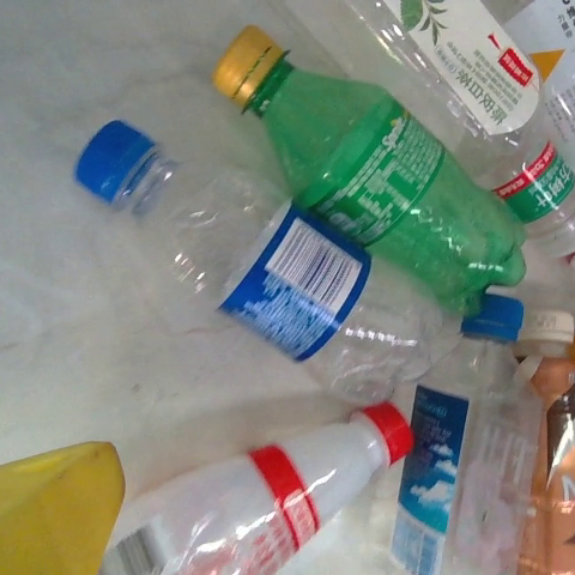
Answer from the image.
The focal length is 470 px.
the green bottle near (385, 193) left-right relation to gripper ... Right
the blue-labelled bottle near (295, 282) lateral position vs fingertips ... Left: 0.022 metres
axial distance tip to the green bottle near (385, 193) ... 0.119 metres
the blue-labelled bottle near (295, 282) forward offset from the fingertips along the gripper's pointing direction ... 0.091 metres
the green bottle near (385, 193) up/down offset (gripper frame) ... Up: 0.024 metres
